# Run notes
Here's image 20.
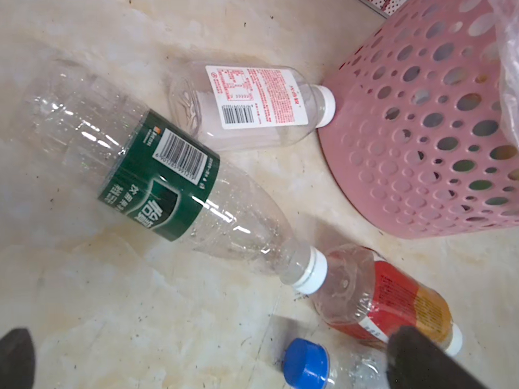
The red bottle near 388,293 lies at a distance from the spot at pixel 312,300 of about 59 mm.
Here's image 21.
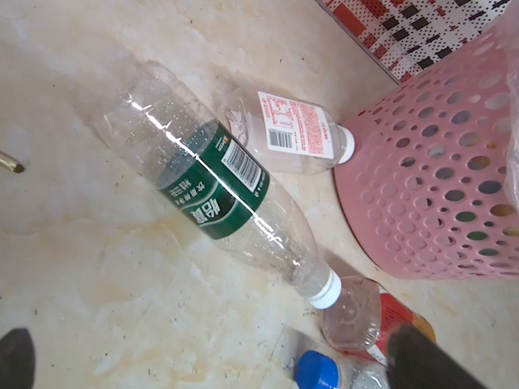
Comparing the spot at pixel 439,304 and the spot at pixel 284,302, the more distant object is the spot at pixel 439,304.
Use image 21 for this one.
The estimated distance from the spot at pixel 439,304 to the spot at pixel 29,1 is 550 mm.
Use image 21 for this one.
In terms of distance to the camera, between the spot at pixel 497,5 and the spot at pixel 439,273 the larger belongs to the spot at pixel 497,5.
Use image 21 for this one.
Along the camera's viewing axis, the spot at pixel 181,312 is 263 mm out.
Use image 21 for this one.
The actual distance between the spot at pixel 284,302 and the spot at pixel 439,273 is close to 171 mm.
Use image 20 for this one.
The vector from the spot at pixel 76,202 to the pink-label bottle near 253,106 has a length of 146 mm.
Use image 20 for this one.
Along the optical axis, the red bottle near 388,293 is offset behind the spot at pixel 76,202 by 66 mm.
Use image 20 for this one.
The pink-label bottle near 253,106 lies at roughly 284 mm from the camera.
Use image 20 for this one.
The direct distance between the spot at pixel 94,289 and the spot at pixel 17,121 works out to 114 mm.
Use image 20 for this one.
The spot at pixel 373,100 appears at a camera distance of 324 mm.
